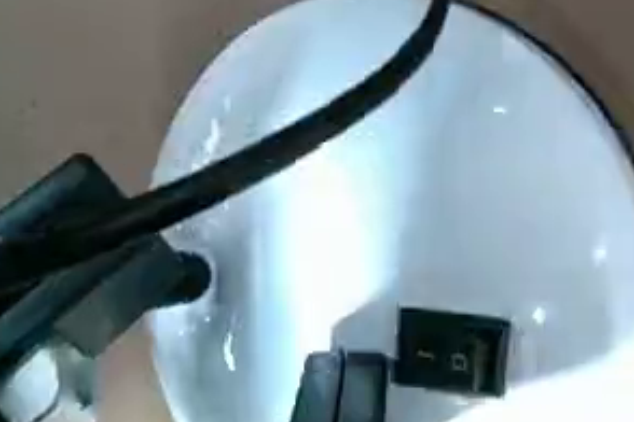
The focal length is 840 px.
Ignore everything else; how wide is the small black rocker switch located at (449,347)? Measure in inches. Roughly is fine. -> Roughly 1 inch.
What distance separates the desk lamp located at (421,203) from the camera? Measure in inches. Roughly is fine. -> Roughly 7 inches.
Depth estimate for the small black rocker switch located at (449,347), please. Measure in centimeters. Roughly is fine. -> Roughly 18 centimeters.
